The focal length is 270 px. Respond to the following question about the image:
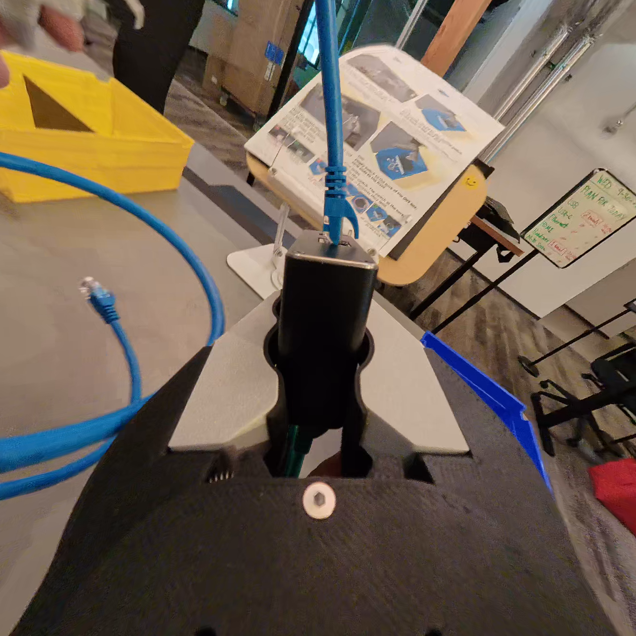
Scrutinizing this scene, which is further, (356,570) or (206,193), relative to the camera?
(206,193)

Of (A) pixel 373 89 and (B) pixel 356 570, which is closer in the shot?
(B) pixel 356 570

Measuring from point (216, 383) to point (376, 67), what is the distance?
0.605 meters

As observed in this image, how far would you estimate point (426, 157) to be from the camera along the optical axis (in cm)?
41.5

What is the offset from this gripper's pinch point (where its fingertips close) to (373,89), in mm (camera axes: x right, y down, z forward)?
(91, -359, 284)

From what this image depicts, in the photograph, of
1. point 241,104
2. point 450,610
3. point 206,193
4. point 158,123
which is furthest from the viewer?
point 241,104

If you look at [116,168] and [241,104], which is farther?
[241,104]

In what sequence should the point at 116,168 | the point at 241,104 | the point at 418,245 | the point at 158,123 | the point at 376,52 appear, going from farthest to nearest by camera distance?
1. the point at 241,104
2. the point at 158,123
3. the point at 376,52
4. the point at 116,168
5. the point at 418,245

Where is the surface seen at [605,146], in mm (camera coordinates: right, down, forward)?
(3306, -1970, 3073)

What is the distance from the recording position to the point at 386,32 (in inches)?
143.45

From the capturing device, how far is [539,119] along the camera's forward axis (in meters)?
3.206

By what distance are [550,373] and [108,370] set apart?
12.749ft

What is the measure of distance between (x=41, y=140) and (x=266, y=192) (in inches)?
91.23

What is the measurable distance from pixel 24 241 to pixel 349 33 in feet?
18.408

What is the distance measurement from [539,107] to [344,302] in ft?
15.596

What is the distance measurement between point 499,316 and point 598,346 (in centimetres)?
271.4

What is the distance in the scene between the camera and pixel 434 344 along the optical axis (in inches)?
18.34

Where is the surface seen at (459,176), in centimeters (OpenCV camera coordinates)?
(21.8, -21.9, 41.2)

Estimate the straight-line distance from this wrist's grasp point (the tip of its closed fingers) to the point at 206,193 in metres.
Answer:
0.590

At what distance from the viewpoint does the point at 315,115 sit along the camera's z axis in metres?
0.426

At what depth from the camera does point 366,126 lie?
16.66 inches

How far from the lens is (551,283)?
3813mm

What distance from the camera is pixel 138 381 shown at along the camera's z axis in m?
0.284

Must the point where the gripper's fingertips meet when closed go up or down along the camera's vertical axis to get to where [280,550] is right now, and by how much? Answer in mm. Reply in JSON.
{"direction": "down", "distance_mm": 53}

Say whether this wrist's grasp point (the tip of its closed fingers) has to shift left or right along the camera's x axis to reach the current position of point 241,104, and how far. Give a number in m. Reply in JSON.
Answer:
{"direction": "left", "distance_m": 0.956}

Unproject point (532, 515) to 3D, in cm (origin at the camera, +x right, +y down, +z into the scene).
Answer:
(4.1, 3.8, 5.2)

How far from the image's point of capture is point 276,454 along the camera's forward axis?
0.091 metres
